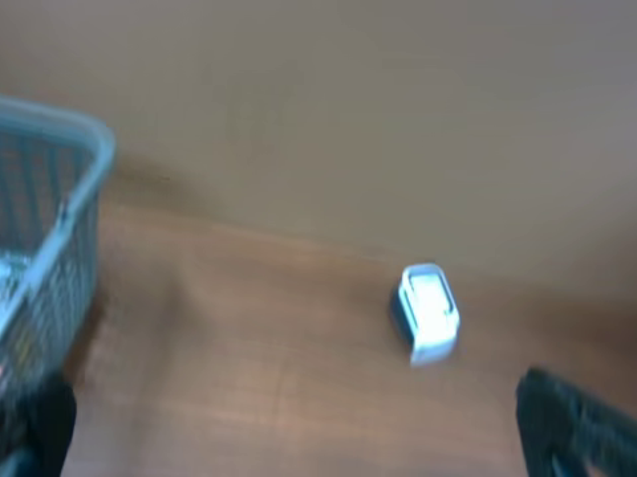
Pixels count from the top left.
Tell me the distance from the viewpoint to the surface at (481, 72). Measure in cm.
~62.2 cm
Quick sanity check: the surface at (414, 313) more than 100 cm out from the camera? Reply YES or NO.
NO
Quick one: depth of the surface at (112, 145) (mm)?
~488 mm
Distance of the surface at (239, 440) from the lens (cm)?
~56.5 cm
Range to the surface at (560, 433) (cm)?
~8.1 cm
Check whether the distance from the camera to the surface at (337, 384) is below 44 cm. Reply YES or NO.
NO
